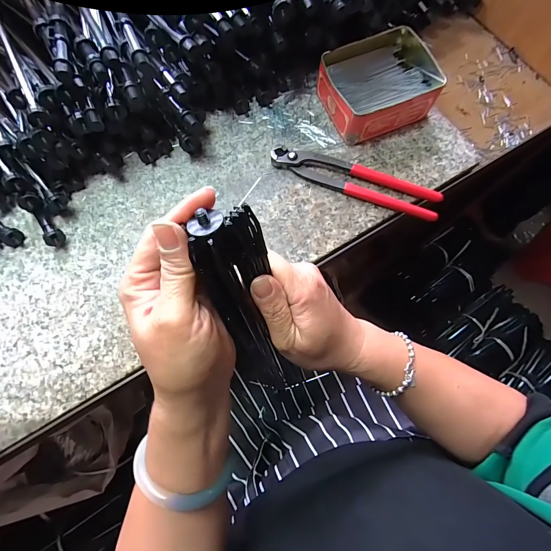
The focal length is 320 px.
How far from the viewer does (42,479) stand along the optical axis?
2.077 feet

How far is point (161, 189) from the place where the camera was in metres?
0.371

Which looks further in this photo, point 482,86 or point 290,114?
point 482,86

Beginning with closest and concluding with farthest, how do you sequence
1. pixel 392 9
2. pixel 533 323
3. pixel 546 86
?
1. pixel 392 9
2. pixel 546 86
3. pixel 533 323

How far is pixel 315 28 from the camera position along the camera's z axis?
0.346 m

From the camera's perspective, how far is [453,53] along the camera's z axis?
453 mm

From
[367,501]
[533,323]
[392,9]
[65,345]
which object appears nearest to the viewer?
[367,501]

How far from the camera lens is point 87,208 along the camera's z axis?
36.5 centimetres

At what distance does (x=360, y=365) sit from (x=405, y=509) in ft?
0.328

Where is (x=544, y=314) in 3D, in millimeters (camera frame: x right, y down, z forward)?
(1036, 149, 1228)

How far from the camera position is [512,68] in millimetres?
444

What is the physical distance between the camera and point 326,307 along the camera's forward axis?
0.715 feet

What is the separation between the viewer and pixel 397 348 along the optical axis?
262 millimetres

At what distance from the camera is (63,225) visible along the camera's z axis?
0.359 m

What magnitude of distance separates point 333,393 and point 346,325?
9.29 inches

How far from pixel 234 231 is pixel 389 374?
172mm

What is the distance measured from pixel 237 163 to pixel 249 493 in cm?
38.4

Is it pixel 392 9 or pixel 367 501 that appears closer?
pixel 367 501

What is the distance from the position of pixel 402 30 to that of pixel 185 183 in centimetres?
31.2

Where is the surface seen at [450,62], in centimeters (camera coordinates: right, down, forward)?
(24.7, -30.1, 44.9)

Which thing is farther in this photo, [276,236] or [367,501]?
[276,236]

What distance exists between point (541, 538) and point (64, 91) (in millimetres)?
491

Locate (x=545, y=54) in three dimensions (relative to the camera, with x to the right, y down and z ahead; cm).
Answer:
(36.1, -29.5, 42.5)
